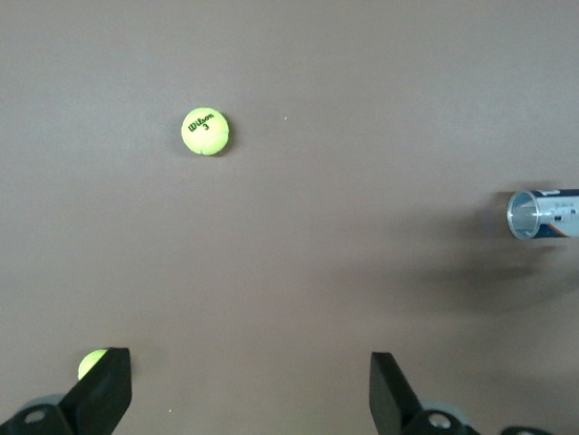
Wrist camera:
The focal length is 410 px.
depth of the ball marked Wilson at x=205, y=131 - 57.7 centimetres
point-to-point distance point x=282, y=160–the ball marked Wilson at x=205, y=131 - 13.2 centimetres
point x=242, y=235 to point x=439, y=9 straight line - 46.3 centimetres
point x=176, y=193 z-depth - 64.5 centimetres
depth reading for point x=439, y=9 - 62.6 centimetres
